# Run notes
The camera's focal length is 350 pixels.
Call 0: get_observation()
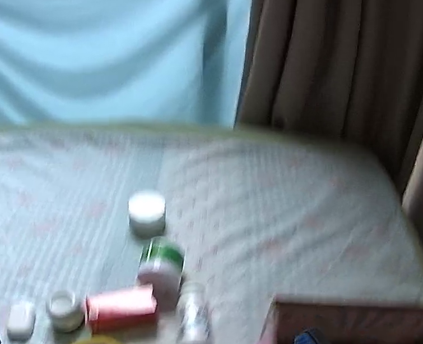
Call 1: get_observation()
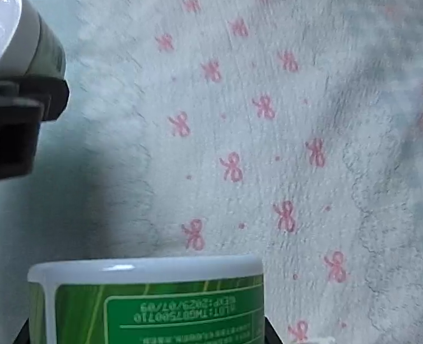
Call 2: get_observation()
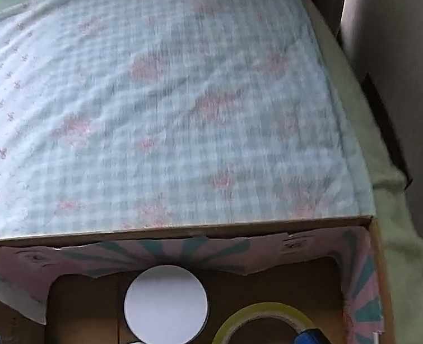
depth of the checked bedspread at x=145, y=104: 41 centimetres
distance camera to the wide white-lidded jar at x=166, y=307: 26 centimetres
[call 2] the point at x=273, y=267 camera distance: 32 centimetres
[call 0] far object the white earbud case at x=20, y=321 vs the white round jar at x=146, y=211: the white round jar
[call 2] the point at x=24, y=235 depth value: 34 centimetres
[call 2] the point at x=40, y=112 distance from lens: 42 centimetres
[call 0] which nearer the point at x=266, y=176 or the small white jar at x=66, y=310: the small white jar at x=66, y=310
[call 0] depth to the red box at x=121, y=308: 45 centimetres
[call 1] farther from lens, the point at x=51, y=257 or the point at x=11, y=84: the point at x=51, y=257
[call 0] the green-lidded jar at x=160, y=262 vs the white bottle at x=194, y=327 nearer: the white bottle
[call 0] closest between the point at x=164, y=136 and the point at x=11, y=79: the point at x=164, y=136
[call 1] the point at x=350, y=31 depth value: 21 centimetres
